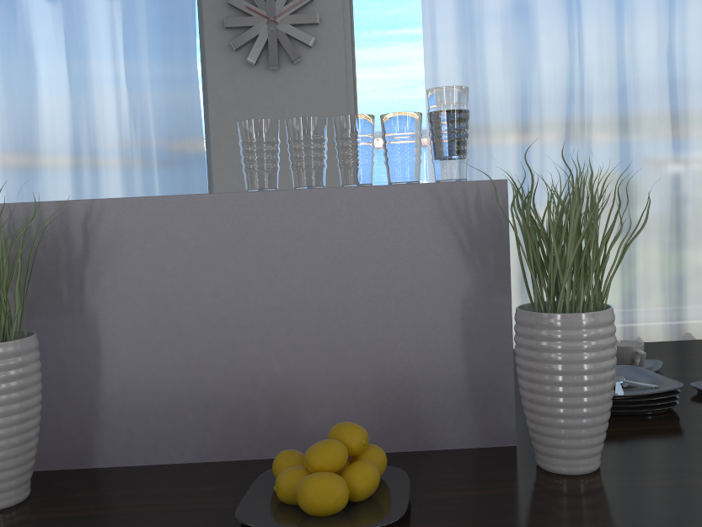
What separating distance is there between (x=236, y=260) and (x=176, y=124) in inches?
120

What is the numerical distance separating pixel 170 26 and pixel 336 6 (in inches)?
35.7

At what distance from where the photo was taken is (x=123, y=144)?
406cm

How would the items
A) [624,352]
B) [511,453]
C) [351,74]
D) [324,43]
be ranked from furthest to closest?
[351,74] → [324,43] → [624,352] → [511,453]

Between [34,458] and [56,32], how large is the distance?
3.46m

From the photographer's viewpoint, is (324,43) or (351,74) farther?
(351,74)

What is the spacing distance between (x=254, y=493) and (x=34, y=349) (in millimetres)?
390

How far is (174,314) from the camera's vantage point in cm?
123

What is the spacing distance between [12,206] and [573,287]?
2.93 feet

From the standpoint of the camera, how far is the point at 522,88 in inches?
163

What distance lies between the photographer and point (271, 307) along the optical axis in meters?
1.23

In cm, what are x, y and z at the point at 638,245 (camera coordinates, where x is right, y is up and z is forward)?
(163, 10, 426)

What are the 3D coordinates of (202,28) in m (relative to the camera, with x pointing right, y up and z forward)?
(-0.85, 1.34, 4.24)

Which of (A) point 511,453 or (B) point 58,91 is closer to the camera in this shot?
(A) point 511,453

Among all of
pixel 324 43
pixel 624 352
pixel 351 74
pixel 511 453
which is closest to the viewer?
pixel 511 453

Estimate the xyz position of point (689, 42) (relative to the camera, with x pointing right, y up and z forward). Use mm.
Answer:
(1889, 1232, 4185)

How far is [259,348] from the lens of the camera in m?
1.24

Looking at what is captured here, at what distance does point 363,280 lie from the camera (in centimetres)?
124

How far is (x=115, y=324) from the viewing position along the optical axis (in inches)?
48.3

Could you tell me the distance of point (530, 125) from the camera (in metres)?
4.19

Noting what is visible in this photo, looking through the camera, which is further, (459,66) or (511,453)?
(459,66)

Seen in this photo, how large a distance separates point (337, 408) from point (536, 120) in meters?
3.30

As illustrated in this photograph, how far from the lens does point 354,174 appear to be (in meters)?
1.24
